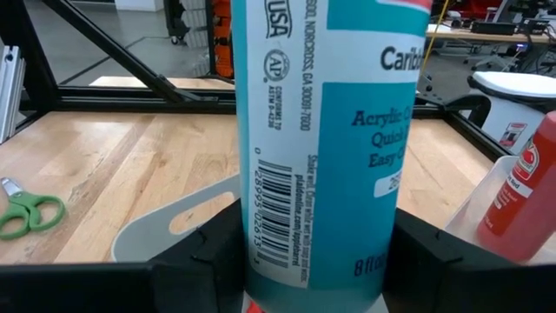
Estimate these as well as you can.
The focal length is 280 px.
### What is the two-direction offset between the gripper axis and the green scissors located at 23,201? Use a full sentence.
To line the gripper up with the green scissors located at 23,201 in its own frame, it should move 11.2 in left and 3.6 in down.

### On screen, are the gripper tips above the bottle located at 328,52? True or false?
False.

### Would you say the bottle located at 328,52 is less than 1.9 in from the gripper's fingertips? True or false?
False.

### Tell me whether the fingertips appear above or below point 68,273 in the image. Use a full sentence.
In the image, the fingertips are above point 68,273.

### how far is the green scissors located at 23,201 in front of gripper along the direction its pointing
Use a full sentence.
Along the tool axis, the green scissors located at 23,201 sit beyond the tool tip by 6.6 in.

